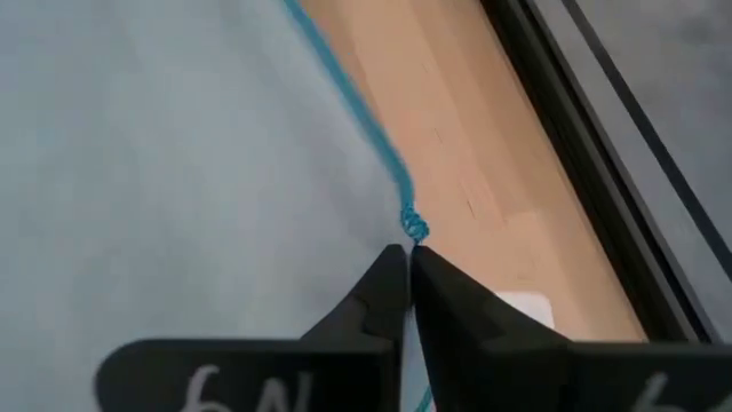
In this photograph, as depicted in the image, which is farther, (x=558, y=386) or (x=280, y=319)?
(x=280, y=319)

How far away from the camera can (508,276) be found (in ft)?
0.618

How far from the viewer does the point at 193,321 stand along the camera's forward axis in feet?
0.506

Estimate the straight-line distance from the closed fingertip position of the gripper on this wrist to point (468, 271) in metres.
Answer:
0.087

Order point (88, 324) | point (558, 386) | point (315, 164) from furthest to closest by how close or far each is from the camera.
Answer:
point (315, 164)
point (88, 324)
point (558, 386)

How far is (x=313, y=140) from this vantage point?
0.624 ft

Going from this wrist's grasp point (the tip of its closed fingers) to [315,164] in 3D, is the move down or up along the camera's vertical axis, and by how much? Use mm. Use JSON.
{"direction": "up", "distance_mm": 40}

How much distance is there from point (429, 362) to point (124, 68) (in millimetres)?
194

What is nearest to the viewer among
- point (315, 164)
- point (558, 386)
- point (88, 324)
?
point (558, 386)

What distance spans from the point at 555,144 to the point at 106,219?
23.6cm

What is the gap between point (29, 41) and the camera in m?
0.176

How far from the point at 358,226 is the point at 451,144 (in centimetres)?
7.1

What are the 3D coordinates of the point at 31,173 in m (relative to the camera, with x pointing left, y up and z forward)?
(0.143, 0.014, 0.159)

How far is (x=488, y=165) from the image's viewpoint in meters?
0.207

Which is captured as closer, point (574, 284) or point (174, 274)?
point (174, 274)

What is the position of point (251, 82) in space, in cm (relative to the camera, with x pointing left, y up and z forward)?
(5.8, 6.4, 19.3)

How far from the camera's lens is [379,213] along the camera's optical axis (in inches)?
7.27

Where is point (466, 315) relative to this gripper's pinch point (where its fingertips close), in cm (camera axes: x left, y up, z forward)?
(-0.7, -0.1, -4.4)

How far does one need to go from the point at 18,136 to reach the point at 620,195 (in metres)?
0.296

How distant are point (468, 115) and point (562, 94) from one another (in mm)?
59

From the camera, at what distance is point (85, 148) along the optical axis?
0.166 m

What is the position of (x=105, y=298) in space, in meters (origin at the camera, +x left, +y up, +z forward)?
(0.105, -0.037, 0.150)

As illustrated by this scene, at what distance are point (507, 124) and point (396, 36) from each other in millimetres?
84

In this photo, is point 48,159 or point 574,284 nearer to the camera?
point 48,159

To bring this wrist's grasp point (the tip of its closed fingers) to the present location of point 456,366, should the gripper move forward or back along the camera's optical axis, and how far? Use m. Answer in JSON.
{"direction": "back", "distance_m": 0.042}

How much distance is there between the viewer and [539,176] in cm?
21.1

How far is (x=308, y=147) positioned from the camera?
0.188 meters
